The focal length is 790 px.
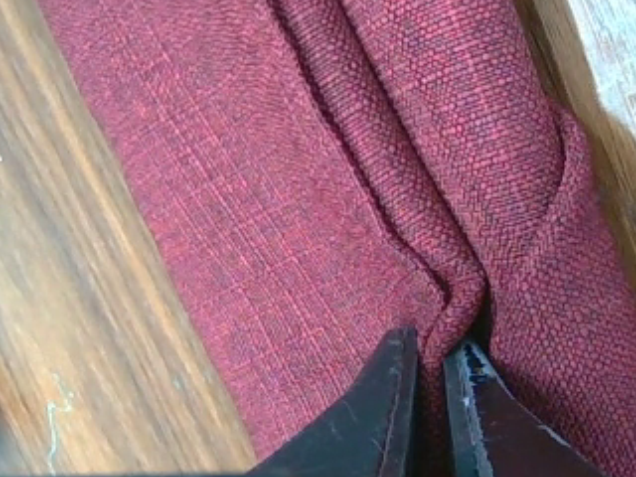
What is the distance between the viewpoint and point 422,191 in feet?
0.426

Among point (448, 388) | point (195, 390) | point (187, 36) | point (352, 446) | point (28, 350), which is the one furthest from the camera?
point (28, 350)

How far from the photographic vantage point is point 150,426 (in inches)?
9.15

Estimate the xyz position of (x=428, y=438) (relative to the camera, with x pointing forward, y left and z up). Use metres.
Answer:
(0.121, -0.017, -0.031)

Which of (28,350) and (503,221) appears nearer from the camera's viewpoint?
(503,221)

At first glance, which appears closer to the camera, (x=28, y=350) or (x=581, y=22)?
(x=581, y=22)

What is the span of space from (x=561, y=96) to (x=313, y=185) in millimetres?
47

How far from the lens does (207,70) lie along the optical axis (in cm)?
15.1

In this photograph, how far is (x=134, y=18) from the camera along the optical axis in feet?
0.521

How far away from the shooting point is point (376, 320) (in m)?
0.144

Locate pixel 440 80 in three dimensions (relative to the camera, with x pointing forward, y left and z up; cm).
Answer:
(12.5, -2.0, 2.5)

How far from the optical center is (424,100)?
0.419ft

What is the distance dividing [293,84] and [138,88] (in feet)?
0.130

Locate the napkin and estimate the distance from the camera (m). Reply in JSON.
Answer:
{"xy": [287, 62], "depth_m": 0.138}

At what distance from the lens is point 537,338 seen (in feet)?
0.398

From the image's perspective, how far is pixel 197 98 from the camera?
0.507 ft

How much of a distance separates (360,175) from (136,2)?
0.058 meters
